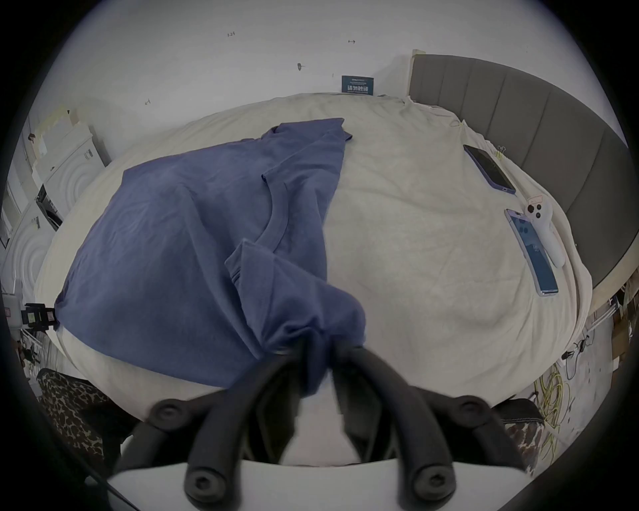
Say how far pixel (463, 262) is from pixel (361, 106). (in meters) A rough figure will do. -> roughly 0.60 meters
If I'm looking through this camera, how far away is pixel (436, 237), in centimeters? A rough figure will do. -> roughly 18 centimeters
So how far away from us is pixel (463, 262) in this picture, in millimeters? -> roughly 164 millimeters
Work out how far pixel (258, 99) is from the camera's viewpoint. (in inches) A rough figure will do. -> roughly 30 inches
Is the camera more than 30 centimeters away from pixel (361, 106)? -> yep
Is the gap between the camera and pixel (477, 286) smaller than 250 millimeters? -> yep
